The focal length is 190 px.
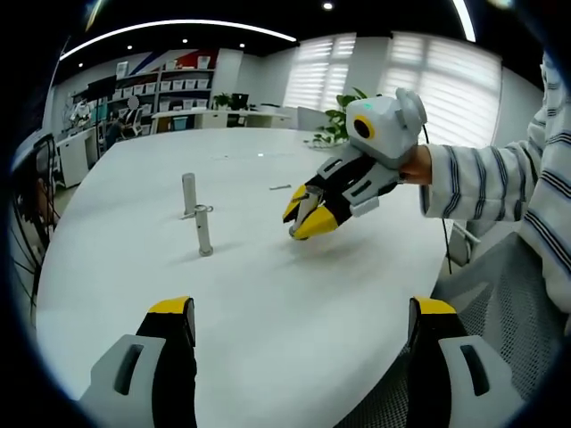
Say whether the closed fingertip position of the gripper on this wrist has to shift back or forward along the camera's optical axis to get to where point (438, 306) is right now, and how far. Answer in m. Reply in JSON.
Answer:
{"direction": "back", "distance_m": 0.037}

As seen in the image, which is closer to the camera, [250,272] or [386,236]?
[250,272]

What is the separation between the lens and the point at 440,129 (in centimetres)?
163.8

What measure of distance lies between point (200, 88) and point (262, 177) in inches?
196.20

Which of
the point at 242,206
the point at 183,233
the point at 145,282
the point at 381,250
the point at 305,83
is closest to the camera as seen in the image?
the point at 145,282

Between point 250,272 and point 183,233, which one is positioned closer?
point 250,272

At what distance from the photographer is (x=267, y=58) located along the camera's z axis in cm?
381.6

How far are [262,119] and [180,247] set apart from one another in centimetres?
337.4

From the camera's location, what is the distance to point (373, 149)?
0.606ft

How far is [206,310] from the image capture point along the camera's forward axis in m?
0.15

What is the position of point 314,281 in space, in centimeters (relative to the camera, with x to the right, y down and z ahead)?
(1.9, 7.3, 21.1)

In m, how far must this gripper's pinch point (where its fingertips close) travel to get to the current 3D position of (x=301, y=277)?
0.10

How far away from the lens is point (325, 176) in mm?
220

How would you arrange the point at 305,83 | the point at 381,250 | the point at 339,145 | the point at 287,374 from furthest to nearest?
the point at 305,83 → the point at 339,145 → the point at 381,250 → the point at 287,374

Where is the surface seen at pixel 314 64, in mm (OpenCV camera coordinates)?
(318, -3045, 2821)

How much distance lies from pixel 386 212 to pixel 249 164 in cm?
37.5

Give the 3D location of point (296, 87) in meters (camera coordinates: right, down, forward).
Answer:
(-0.038, -2.779, 3.334)

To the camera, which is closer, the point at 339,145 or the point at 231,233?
the point at 231,233

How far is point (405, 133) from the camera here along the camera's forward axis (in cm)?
15.2

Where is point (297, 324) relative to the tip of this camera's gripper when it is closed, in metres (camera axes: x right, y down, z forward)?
(-0.004, 0.043, 0.045)

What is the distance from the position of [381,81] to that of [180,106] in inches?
174.48

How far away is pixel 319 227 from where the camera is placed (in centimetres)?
19.7

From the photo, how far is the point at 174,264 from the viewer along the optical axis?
0.595ft

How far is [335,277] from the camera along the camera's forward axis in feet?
0.72

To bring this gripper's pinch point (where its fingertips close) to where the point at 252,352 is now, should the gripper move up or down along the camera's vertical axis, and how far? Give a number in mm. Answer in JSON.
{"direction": "down", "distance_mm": 56}

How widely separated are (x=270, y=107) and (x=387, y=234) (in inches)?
143.09

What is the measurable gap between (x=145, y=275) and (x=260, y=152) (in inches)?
21.60
